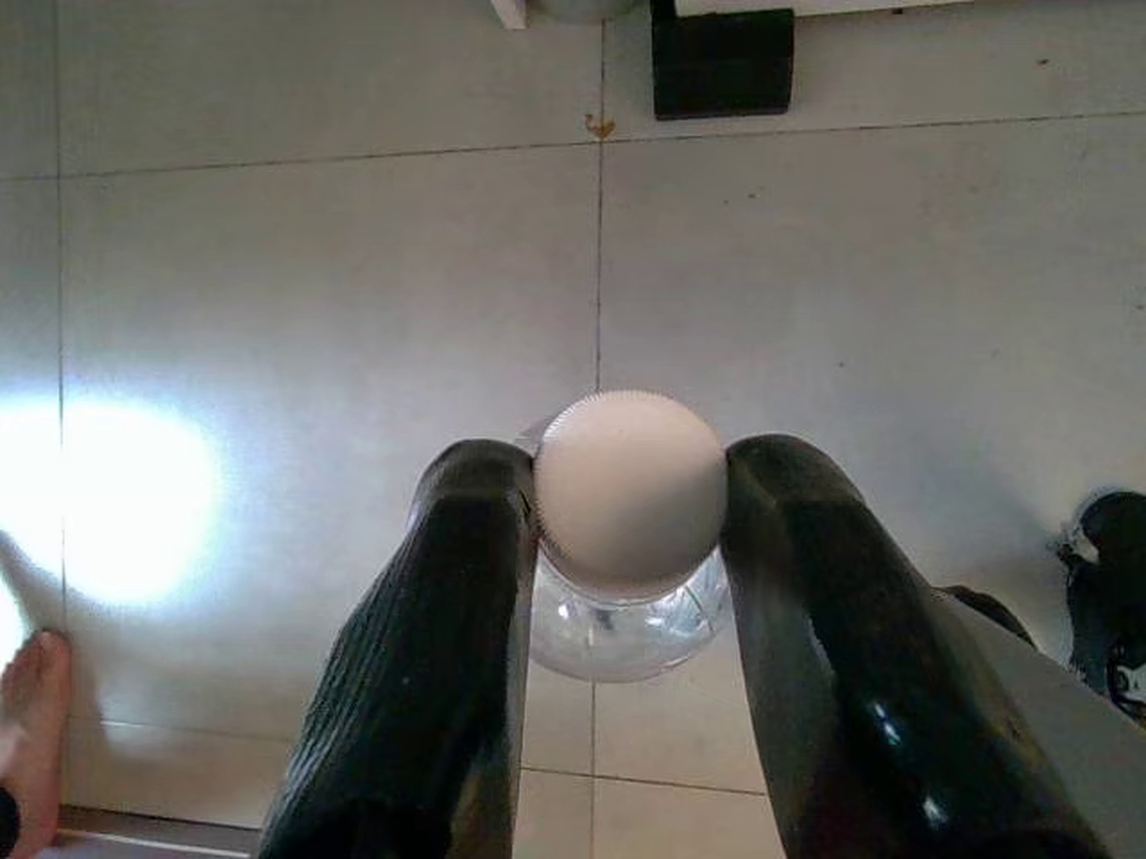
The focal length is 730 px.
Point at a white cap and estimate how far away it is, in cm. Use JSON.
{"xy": [631, 478], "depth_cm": 9.3}
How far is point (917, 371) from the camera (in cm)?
59.0
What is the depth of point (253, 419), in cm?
70.9
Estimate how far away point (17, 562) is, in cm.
77.5
